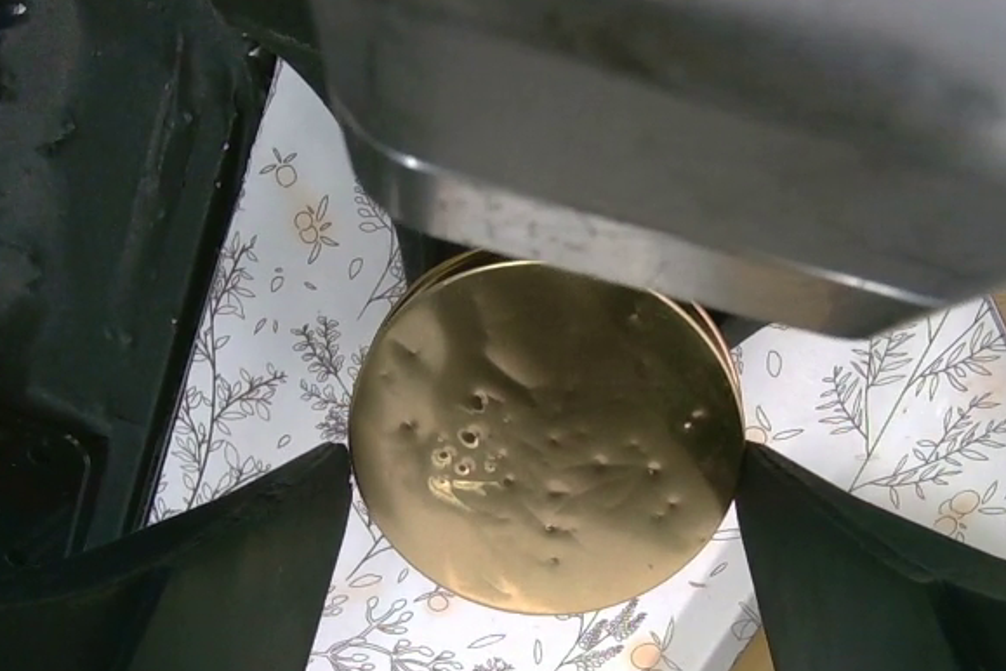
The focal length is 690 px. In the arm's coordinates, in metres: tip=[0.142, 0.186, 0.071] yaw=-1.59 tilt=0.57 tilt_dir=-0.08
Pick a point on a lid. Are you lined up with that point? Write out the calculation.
Lid: at (548, 433)
Where the gripper would land: (541, 458)
Error right in the image ~ 0.001 m
Error up in the image ~ 0.009 m
Image right, in the arm's axes = (cos(yaw), sin(yaw)) = (cos(-1.59), sin(-1.59)) = (-0.019, -1.000)
Image up, in the arm's axes = (-sin(yaw), cos(yaw)) = (1.000, -0.019)
Move = error right * image right + error up * image up = 0.001 * (-0.019, -1.000) + 0.009 * (1.000, -0.019) = (0.009, -0.001) m
Goal = tip + move = (0.142, 0.186) + (0.009, -0.001) = (0.151, 0.185) m
Length of the move = sqrt(0.009**2 + (-0.001)**2) = 0.009 m
Lined up (within 0.02 m)? 0.009 < 0.02, so yes
